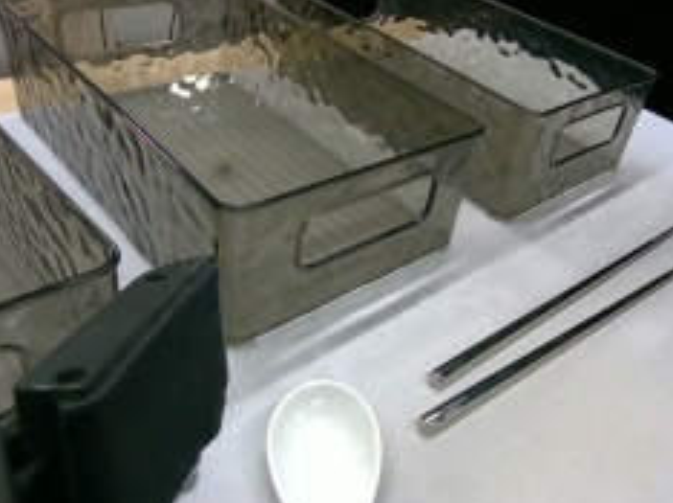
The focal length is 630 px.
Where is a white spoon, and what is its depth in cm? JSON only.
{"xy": [323, 438], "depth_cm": 24.5}
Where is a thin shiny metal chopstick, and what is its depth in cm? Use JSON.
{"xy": [487, 389], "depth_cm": 28.2}
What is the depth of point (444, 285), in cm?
33.7
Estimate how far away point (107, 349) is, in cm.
6.8
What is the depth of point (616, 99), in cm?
41.1
